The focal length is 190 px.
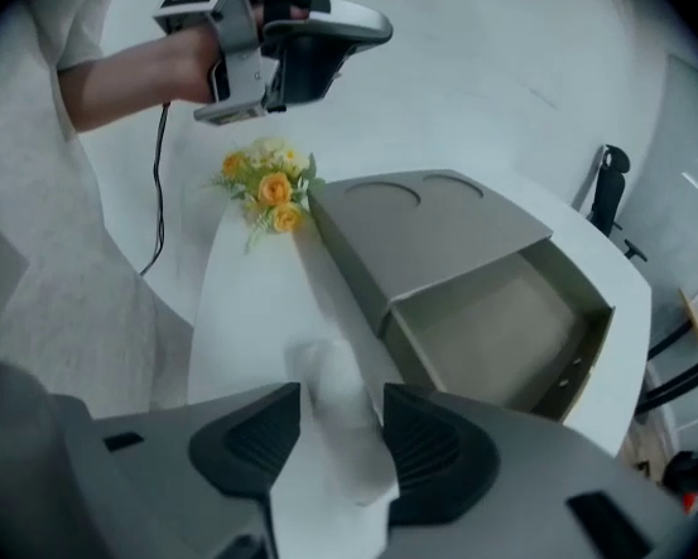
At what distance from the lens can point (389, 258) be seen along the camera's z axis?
0.437 feet

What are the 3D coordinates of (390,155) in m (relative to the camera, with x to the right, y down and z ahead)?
(0.090, -0.265, 0.370)

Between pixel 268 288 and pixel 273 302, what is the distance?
0.052 ft

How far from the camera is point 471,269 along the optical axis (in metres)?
0.12

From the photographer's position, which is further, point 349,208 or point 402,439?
point 349,208

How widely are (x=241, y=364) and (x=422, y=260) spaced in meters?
0.15

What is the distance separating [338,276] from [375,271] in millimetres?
54

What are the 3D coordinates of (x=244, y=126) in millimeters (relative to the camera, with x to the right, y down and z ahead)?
(-186, -282, 272)

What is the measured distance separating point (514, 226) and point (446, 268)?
0.12 m

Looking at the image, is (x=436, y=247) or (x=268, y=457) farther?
(x=436, y=247)

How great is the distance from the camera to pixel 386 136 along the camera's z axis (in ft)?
1.16

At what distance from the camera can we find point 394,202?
0.608 ft

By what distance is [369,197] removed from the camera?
0.19 metres

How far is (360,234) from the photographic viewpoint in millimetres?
151

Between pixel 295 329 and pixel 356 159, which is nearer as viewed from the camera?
pixel 295 329

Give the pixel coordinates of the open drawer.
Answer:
[492,319]

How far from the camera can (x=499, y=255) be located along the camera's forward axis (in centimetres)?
13.4

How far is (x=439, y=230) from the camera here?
0.507 feet
